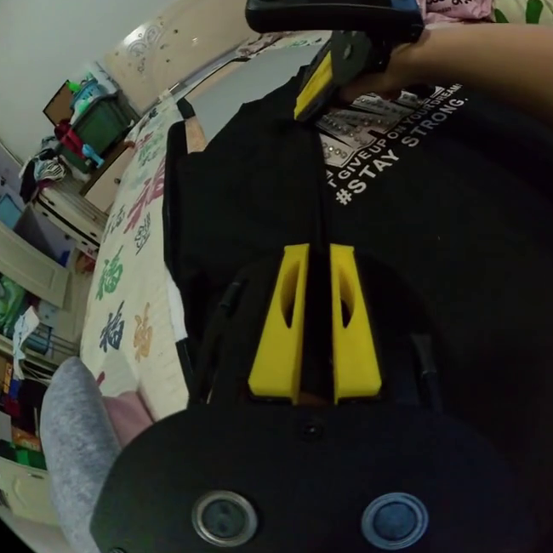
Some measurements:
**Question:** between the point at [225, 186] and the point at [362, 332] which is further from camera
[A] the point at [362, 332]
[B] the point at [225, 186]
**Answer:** B

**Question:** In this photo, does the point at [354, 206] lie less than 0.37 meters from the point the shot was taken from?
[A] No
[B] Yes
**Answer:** B

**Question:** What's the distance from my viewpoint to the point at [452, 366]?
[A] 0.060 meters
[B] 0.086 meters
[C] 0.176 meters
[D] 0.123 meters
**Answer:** D

